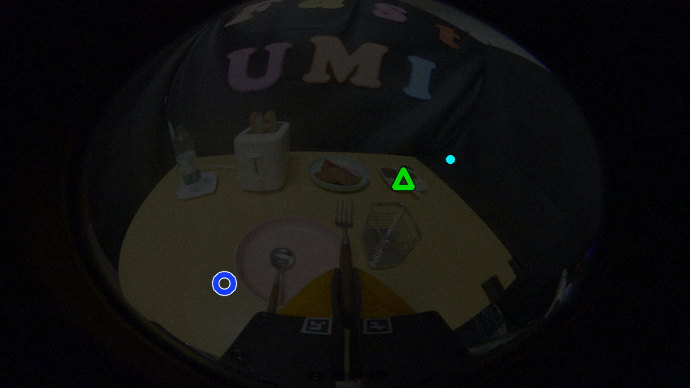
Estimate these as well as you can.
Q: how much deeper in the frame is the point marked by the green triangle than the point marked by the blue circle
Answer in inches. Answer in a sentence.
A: Seen from the camera, the point marked by the green triangle lies further off than the point marked by the blue circle by about 15.9 inches.
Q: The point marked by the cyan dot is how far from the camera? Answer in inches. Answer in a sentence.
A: The image puts the point marked by the cyan dot at a depth of 39.5 inches.
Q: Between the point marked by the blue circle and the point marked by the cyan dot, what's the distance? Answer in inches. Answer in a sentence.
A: The point marked by the cyan dot lies at a distance from the point marked by the blue circle of about 50.3 inches.
